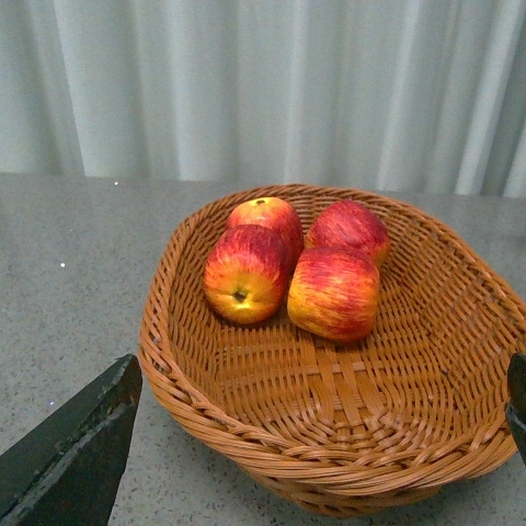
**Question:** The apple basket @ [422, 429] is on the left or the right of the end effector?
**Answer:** right

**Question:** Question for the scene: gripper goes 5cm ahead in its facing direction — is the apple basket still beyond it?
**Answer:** Yes.

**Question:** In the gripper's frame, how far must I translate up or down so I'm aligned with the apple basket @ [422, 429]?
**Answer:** Down by 13.9cm.

